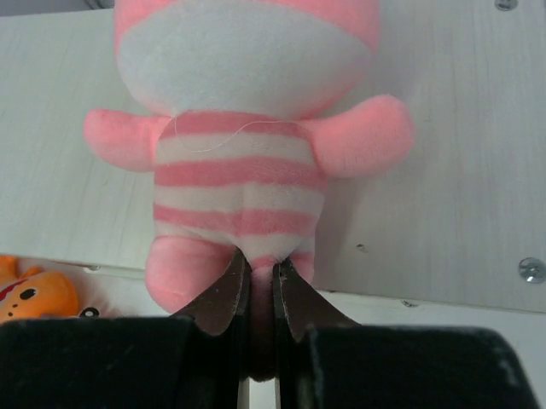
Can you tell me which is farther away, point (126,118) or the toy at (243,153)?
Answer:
point (126,118)
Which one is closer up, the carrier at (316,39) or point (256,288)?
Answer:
I can't answer that: there isn't a carrier in the photo.
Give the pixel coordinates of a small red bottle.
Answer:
There isn't a small red bottle in this view.
